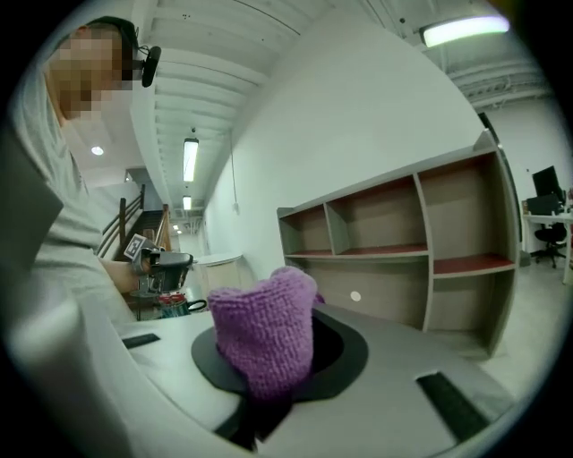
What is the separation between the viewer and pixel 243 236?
152.1cm

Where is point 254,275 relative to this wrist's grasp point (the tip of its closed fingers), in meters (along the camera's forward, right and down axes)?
(1.280, -0.344, 0.460)

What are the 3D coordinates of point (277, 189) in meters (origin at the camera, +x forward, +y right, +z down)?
(0.943, -0.073, -0.276)

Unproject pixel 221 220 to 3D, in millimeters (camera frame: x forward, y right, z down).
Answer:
(2239, -1159, -125)

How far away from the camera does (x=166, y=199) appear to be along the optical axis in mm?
2911

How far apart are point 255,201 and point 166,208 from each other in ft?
12.588

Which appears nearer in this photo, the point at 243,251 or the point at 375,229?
the point at 375,229

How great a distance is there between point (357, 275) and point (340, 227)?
23.1cm

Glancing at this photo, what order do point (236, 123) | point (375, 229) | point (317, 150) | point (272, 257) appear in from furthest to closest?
1. point (236, 123)
2. point (272, 257)
3. point (317, 150)
4. point (375, 229)

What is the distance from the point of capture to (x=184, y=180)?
2.092m

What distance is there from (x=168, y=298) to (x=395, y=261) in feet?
5.854

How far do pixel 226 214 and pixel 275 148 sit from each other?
1.377m

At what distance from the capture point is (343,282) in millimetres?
589

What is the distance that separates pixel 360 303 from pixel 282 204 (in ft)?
2.405

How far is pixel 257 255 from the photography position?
1.283 metres

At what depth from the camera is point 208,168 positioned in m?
2.508

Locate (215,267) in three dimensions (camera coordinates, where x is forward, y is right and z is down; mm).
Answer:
(1105, -648, 364)

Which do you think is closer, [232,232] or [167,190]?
[232,232]

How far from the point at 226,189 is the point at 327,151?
5.686 feet

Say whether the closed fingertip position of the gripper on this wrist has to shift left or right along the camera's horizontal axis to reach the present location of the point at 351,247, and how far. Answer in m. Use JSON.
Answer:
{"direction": "right", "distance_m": 0.283}

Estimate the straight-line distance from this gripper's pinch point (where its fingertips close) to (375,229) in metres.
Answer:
0.503

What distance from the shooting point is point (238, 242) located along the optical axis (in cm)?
166.7

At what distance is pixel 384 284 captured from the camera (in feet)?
1.453

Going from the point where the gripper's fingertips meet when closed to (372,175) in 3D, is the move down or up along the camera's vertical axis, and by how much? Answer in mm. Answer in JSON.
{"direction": "up", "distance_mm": 257}

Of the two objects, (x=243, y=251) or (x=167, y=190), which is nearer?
(x=243, y=251)

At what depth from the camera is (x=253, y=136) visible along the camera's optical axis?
114.9 cm

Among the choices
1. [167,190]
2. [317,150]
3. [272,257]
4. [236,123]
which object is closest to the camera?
[317,150]
